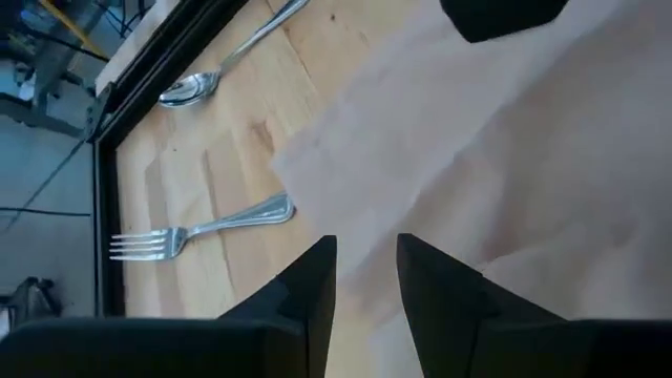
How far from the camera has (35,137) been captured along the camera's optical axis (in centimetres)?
314.3

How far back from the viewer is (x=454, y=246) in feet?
0.572

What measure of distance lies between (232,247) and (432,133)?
0.170 m

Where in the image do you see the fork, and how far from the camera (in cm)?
[196,230], 28.8 cm

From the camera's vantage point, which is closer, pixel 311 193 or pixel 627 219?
pixel 627 219

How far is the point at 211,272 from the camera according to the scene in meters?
0.269

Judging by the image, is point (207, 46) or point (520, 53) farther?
point (207, 46)

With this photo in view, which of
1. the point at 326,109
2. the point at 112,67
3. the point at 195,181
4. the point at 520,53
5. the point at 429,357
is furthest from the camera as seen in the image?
the point at 112,67

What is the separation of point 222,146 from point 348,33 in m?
0.144

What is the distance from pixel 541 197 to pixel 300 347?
0.491ft

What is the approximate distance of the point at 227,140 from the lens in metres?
0.301

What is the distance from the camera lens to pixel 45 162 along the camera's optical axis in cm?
285.1

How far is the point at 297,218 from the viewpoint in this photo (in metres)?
0.235

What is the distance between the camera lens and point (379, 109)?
22.0cm

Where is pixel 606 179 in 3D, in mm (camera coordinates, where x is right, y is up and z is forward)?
(117, 6, 147)

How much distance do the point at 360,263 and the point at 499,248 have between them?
0.076 meters

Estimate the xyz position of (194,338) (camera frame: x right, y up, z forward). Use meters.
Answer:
(-0.015, -0.015, 0.034)

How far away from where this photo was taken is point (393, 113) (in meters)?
0.214
